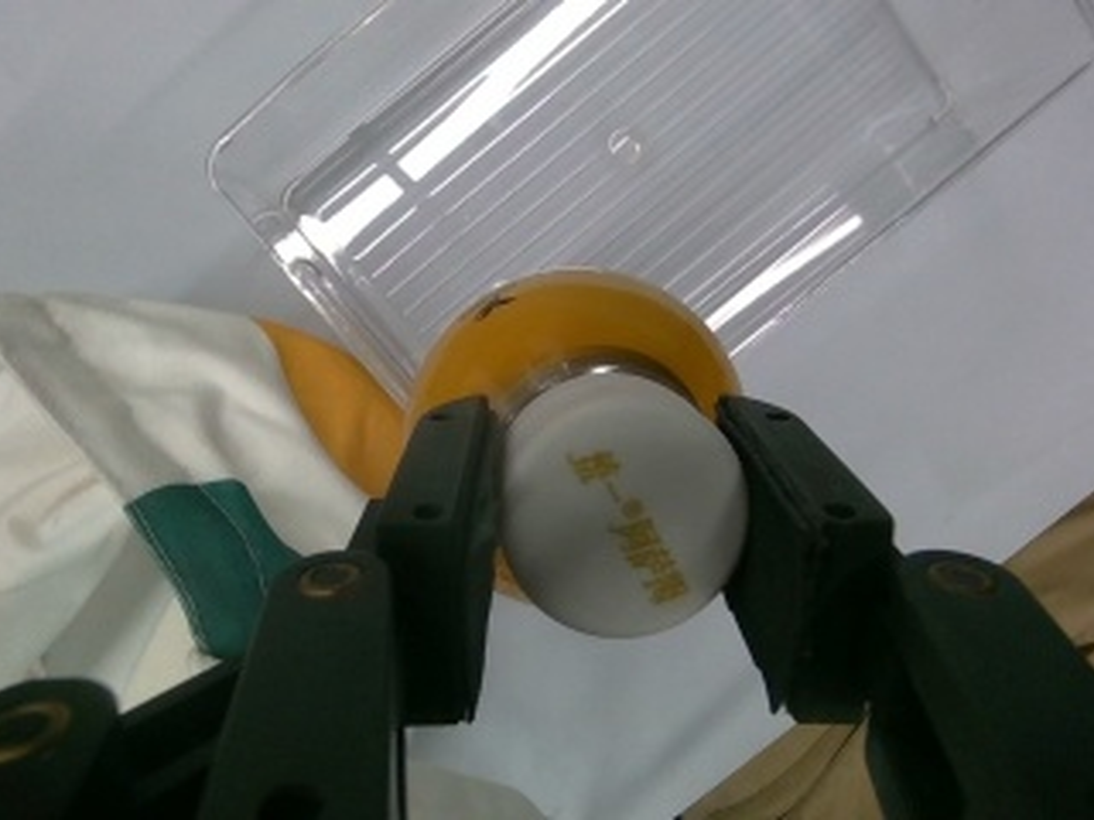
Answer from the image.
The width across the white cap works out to 2.9 centimetres.
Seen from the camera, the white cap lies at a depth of 8.7 centimetres.
